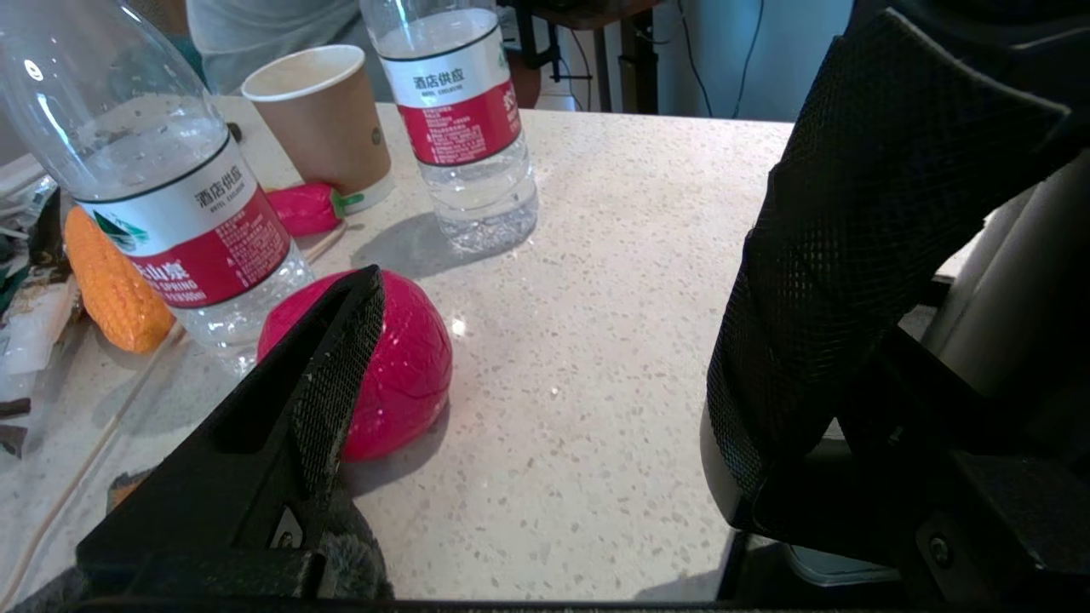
required jaw opening for the tan paper cup (inches) ... 3
the red ball depth value (inches) ... 8
the tan paper cup camera distance (inches) ... 14
